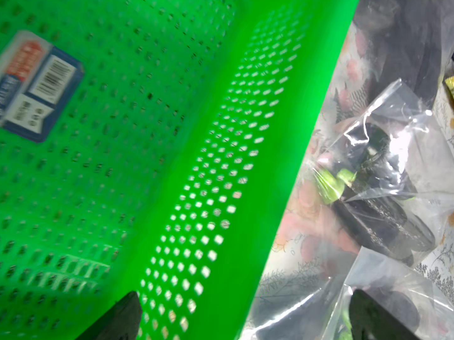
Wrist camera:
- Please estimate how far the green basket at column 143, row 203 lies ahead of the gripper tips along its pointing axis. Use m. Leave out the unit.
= 0.069
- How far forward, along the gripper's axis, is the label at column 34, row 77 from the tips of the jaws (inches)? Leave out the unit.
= 3.0
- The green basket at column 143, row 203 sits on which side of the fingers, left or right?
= left
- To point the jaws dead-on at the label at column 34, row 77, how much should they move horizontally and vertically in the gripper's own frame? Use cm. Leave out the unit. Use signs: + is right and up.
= -12.5, 8.2
